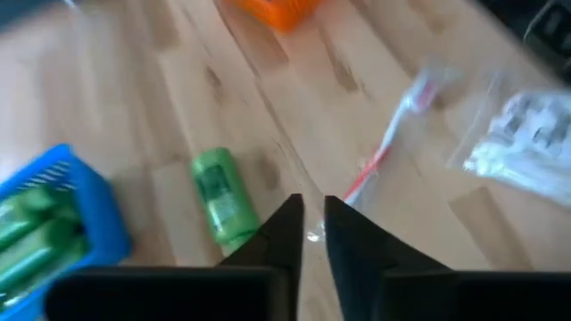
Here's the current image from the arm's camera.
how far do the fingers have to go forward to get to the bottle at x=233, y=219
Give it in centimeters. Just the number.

11

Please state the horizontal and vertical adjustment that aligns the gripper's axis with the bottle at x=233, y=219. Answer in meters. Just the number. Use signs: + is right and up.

[-0.06, -0.07]

